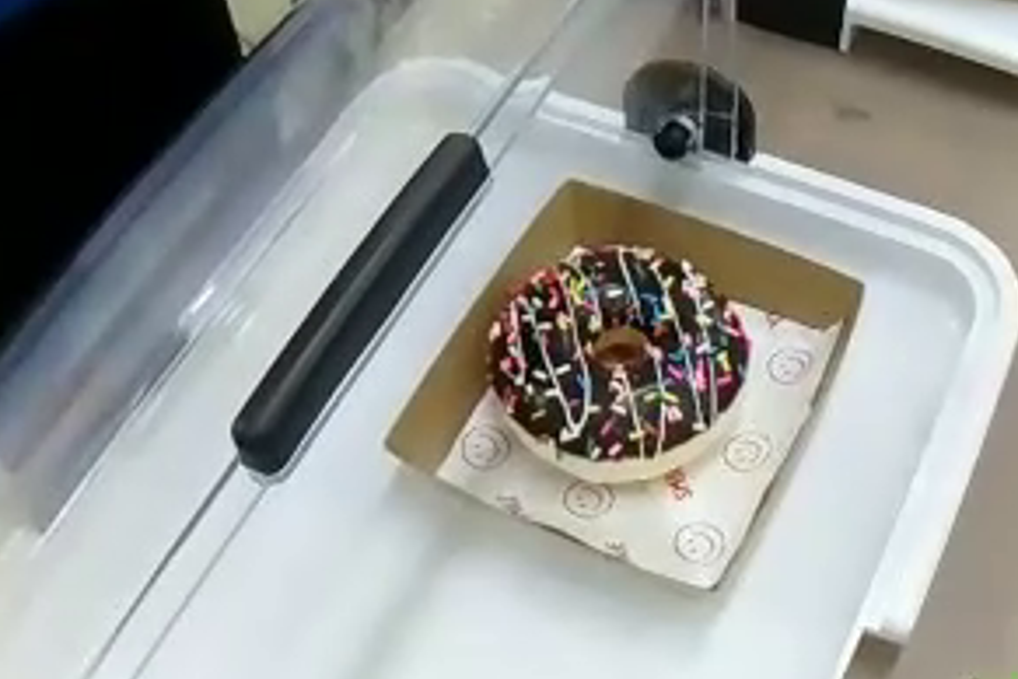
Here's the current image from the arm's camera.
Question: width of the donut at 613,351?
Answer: A gripper closing on the donut at 613,351 needs an opening of about 90 millimeters.

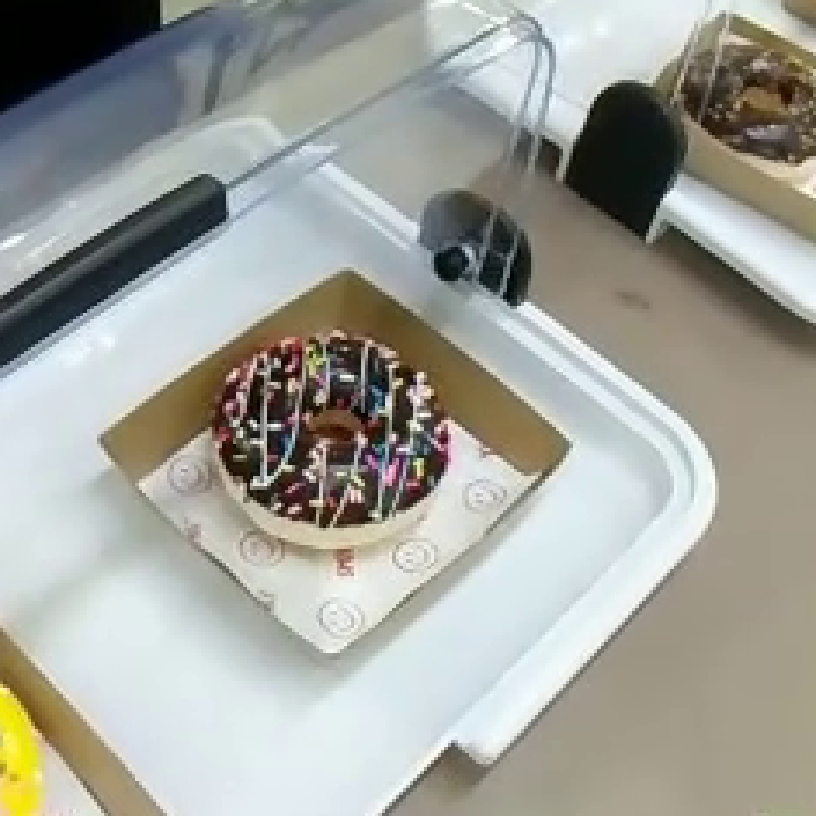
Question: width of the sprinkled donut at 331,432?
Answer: A gripper closing on the sprinkled donut at 331,432 needs an opening of about 90 millimeters.

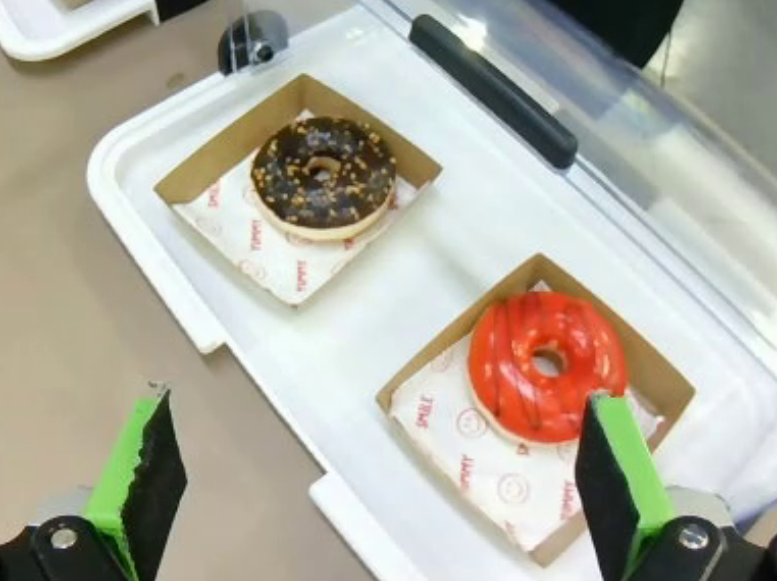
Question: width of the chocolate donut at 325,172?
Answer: A gripper closing on the chocolate donut at 325,172 needs an opening of about 93 millimeters.

